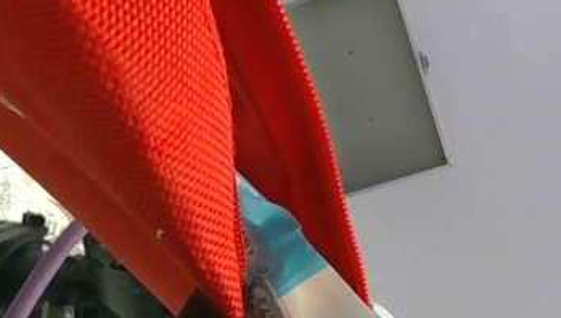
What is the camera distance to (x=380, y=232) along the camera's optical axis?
38.27 inches

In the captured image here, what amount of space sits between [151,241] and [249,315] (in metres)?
0.021

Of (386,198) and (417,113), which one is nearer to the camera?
(417,113)

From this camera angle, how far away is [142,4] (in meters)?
0.082

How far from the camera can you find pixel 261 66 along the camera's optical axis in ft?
0.339

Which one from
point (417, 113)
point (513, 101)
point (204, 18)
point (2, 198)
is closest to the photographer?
point (204, 18)

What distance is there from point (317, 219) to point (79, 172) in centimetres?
4.1

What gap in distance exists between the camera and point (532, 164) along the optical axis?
0.893 meters

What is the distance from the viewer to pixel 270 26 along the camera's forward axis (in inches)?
3.92

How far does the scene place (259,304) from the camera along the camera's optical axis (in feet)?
0.387

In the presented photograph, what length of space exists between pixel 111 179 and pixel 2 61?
0.068ft

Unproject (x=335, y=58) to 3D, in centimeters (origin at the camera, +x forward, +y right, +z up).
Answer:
(87.3, 6.6, 12.4)

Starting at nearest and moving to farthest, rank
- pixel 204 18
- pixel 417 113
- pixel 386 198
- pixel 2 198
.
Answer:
pixel 204 18, pixel 2 198, pixel 417 113, pixel 386 198

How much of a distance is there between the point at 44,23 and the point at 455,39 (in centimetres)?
89.0

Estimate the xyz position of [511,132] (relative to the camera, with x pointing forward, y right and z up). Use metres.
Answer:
(0.900, 0.293, 0.033)

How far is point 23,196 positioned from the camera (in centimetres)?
57.5

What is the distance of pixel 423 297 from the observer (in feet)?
3.137

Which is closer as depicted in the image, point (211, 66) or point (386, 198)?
point (211, 66)

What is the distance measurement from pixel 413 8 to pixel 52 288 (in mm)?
702

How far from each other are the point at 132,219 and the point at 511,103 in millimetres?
859

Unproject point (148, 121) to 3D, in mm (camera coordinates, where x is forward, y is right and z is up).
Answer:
(86, -17, 5)

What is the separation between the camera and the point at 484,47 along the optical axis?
0.907m

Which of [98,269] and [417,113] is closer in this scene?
[98,269]
